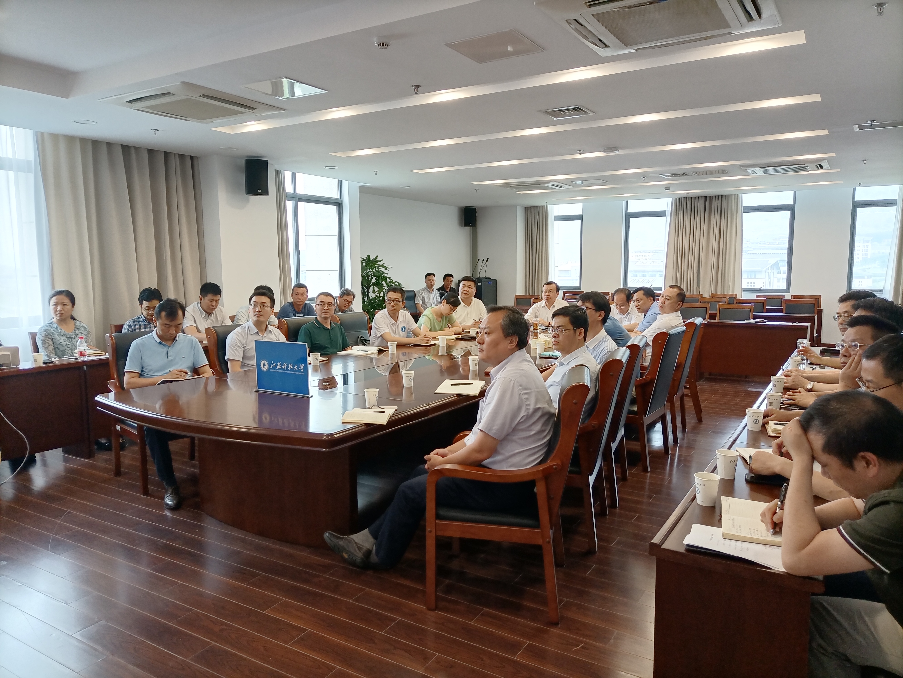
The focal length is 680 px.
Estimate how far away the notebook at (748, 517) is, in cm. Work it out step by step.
Opposite edges: (721, 524), (781, 533)
Physical span ~ 16.2 cm
Span in the image = sqrt((781 - 721)**2 + (533 - 524)**2) = 61 px
Depth = focal length * physical span / span in the image = 680 * 16.2 / 61 = 180.6 cm
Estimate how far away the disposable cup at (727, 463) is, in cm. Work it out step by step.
Opposite edges: (726, 449), (726, 478)
Physical span ~ 9.9 cm
Span in the image = 478 - 449 = 29 px
Depth = focal length * physical span / span in the image = 680 * 9.9 / 29 = 232.1 cm
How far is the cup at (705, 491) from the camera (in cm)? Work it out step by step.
Opposite edges: (706, 472), (706, 506)
Physical span ~ 10.0 cm
Span in the image = 506 - 472 = 34 px
Depth = focal length * physical span / span in the image = 680 * 10.0 / 34 = 200.0 cm
